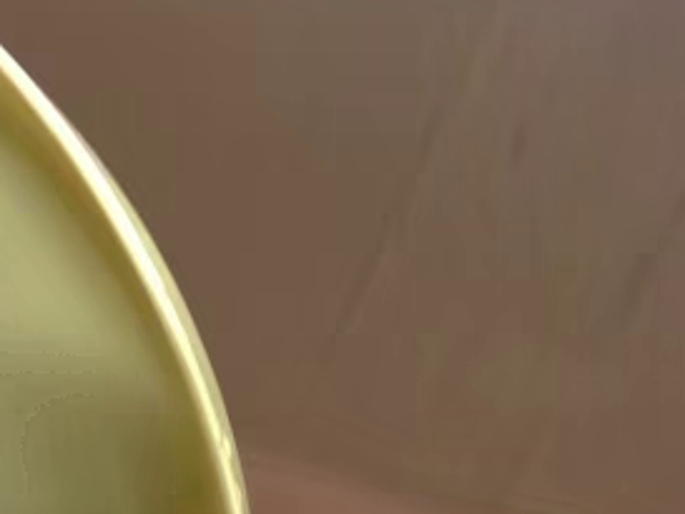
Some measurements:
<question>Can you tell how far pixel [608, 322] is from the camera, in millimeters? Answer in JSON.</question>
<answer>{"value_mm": 452}</answer>
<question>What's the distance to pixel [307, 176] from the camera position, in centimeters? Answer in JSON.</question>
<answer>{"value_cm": 42.9}</answer>
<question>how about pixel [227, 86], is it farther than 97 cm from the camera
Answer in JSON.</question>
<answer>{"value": false}</answer>
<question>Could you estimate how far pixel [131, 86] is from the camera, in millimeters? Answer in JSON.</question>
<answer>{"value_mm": 414}</answer>
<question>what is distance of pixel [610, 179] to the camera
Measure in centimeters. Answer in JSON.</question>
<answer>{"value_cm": 42.2}</answer>
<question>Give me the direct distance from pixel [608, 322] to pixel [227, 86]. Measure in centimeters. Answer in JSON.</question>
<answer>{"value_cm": 23.7}</answer>
